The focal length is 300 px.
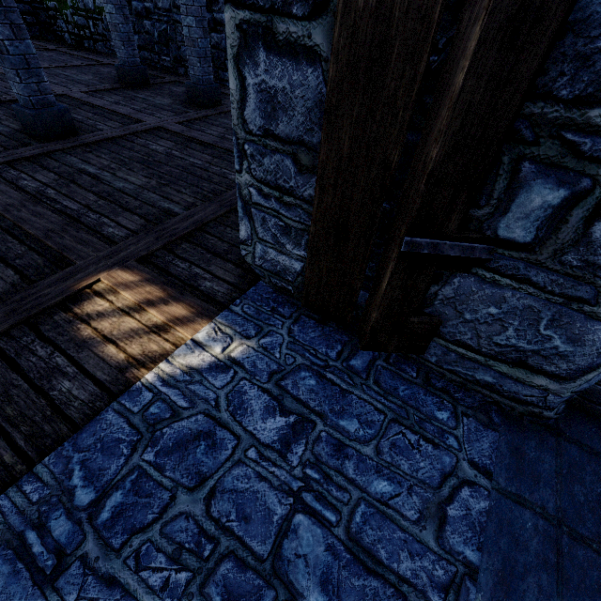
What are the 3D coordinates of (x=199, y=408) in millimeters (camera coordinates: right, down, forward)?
(-593, 631, 1765)

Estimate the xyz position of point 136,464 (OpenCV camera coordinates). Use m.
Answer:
(-0.83, 0.83, 1.53)

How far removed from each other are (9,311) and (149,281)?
0.94 metres

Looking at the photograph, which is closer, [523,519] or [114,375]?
[523,519]

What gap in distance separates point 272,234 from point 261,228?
0.33 ft

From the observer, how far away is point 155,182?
3.87m

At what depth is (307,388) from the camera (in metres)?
1.91

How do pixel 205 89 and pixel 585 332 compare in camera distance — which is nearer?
pixel 585 332

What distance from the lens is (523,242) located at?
1.32 meters

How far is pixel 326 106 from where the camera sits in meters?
1.43

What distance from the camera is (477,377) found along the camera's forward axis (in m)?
1.87

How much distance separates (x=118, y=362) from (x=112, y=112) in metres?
6.13

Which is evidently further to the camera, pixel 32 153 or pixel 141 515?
pixel 32 153

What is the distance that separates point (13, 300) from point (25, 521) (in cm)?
163

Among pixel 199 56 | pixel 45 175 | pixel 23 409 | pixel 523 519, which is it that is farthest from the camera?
pixel 199 56

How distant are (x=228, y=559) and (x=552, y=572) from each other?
1.45 meters

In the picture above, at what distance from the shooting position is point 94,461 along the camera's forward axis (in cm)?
152

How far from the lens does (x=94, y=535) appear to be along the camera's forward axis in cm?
132

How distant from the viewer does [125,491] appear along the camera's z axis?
4.74 ft

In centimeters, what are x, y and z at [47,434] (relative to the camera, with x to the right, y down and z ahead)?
(-138, 73, 163)

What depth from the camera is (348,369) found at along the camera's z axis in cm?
204

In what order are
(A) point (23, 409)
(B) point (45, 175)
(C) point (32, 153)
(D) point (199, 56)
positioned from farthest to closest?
(D) point (199, 56), (C) point (32, 153), (B) point (45, 175), (A) point (23, 409)

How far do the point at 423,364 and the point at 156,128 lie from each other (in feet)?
19.4
